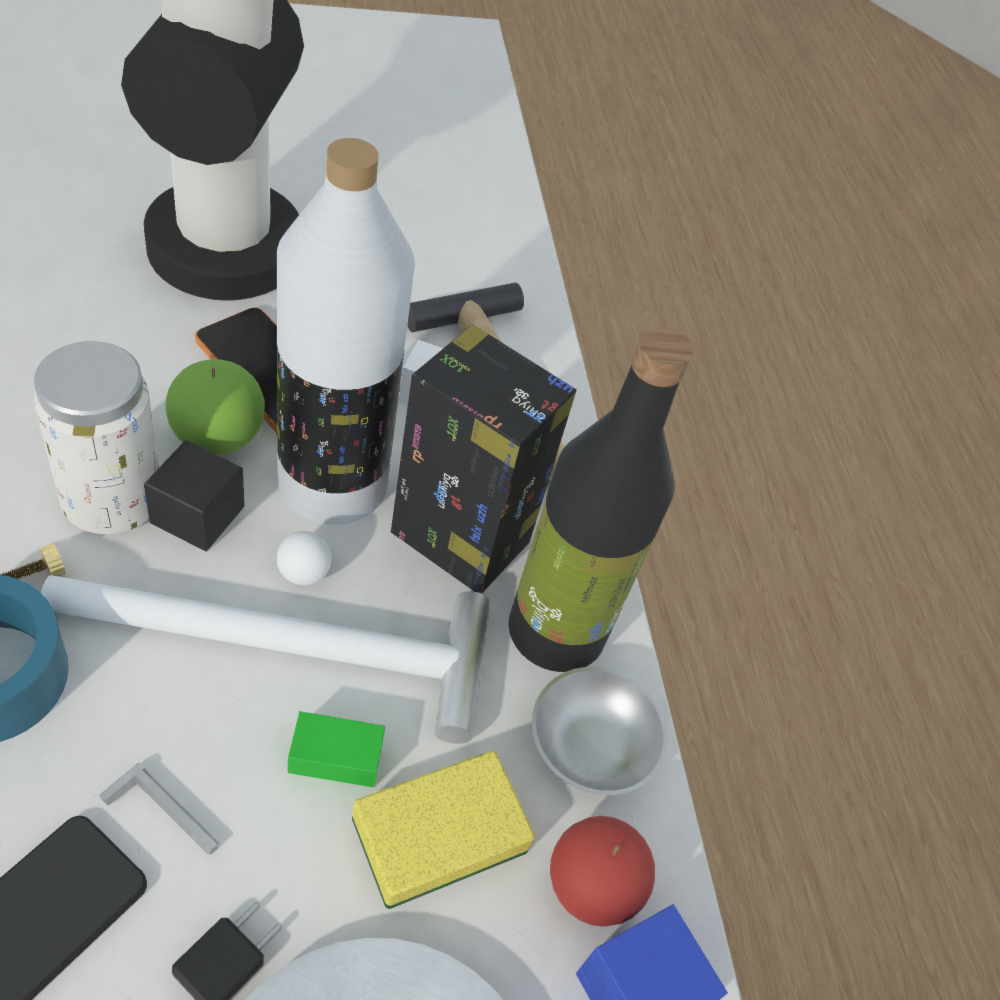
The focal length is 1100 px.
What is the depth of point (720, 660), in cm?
189.9
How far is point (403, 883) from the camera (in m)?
0.674
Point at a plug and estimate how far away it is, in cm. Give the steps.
Location: (221, 959)
Edge pixels: (207, 931), (251, 975)
Apparent size = √((251 - 207)² + (975 - 931)²) = 62 px
Actual size ≈ 3.7 cm
Distance from the camera = focal length × actual size / apparent size = 1100 × 3.7 / 62 = 65.6 cm
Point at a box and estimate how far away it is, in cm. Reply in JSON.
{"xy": [477, 455], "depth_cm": 73.7}
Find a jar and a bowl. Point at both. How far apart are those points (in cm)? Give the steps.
Jar: pixel (97, 434), depth ≈ 73.3 cm
Bowl: pixel (599, 731), depth ≈ 78.6 cm
Gap in the image plane ≈ 39.8 cm
Depth gap = 78.6 - 73.3 = 5.3 cm
Total distance = √(gap in the image plane² + depth gap²) = √(39.8² + 5.3²) = 40.2 cm
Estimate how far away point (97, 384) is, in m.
0.734
